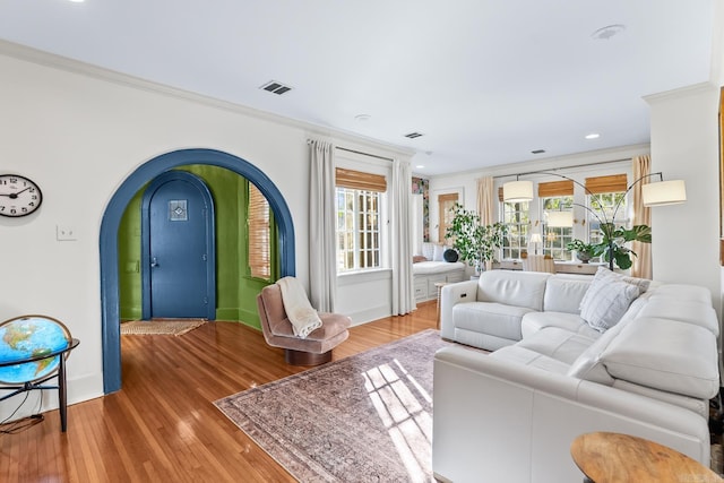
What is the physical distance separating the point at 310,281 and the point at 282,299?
2.47 feet

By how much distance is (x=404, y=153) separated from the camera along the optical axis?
18.9 ft

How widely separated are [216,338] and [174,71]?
3090 mm

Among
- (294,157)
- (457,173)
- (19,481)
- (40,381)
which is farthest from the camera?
(457,173)

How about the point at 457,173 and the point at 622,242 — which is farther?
the point at 457,173

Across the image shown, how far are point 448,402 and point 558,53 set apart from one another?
2.70m

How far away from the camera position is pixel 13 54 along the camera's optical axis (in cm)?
254

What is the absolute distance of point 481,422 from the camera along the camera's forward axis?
62.8 inches

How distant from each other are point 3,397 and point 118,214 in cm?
149

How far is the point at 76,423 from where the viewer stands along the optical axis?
2.50 metres

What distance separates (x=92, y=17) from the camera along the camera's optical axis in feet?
7.26

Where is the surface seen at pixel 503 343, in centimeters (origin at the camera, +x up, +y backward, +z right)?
(-109, -373, 153)

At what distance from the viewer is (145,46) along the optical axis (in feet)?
8.44

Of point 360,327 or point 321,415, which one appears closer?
point 321,415

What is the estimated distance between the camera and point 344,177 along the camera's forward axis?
16.4 feet

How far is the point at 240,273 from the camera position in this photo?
541cm

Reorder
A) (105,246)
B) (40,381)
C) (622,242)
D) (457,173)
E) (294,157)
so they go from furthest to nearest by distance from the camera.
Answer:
1. (457,173)
2. (622,242)
3. (294,157)
4. (105,246)
5. (40,381)

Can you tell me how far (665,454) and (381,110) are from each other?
11.9 feet

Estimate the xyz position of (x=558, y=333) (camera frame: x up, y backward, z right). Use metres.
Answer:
(-0.77, -2.93, 1.66)

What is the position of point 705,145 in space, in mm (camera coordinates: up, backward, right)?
(925, -3340, 3304)

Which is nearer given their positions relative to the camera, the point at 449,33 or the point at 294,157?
the point at 449,33

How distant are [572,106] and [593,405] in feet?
12.1

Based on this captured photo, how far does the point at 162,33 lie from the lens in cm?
240
